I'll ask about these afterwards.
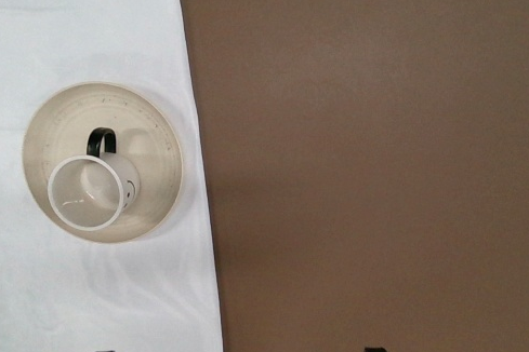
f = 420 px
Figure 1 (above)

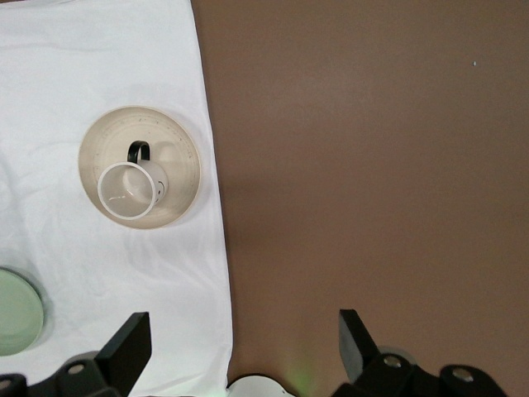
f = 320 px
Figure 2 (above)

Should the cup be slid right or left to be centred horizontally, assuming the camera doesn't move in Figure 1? right
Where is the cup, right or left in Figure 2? left
